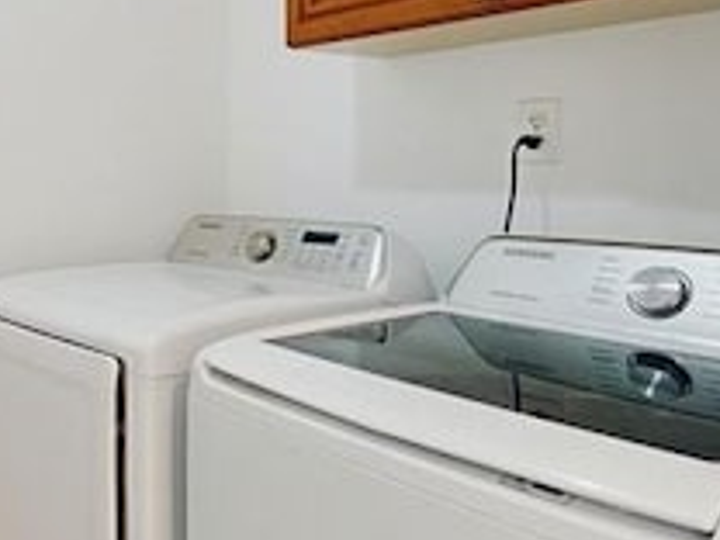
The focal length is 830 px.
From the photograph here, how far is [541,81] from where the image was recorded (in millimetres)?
1749

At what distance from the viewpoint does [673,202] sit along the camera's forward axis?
1.64m

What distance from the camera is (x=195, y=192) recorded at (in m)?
2.14

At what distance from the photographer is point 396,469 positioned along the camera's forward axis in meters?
0.89

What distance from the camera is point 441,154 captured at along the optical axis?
73.8 inches

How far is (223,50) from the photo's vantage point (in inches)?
85.9

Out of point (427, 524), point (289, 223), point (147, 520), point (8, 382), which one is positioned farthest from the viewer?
point (289, 223)

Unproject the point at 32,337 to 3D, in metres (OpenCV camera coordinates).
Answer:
(-0.55, 0.12, 1.35)

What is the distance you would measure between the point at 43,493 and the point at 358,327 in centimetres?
58

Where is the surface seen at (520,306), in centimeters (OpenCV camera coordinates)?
(22, 5, 151)

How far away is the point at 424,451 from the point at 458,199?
1.03 m

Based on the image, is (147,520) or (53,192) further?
(53,192)

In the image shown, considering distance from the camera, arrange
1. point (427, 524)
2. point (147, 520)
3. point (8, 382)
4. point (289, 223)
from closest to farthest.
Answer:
1. point (427, 524)
2. point (147, 520)
3. point (8, 382)
4. point (289, 223)

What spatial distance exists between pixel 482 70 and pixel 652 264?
57cm

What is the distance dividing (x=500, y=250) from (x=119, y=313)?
659mm

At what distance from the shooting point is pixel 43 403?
4.35ft

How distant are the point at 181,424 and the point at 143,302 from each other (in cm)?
27

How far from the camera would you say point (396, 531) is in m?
0.90

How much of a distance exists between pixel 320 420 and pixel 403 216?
101 centimetres

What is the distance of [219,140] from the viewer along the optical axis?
2.20m

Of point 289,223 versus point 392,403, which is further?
point 289,223

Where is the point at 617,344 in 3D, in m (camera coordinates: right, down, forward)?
(0.32, 0.09, 1.36)

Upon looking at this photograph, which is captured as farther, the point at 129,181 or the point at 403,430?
the point at 129,181
